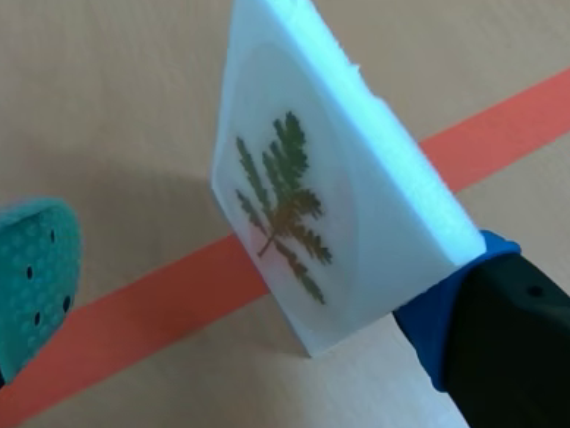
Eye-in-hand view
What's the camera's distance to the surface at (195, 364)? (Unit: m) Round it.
Estimated at 0.16 metres.
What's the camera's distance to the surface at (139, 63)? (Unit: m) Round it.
Estimated at 0.19 metres.
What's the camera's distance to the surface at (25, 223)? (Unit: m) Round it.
Estimated at 0.12 metres.
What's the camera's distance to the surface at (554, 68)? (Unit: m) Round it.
Estimated at 0.21 metres.
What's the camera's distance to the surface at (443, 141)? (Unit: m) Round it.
Estimated at 0.19 metres.
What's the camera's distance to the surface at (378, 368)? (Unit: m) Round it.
Estimated at 0.16 metres.
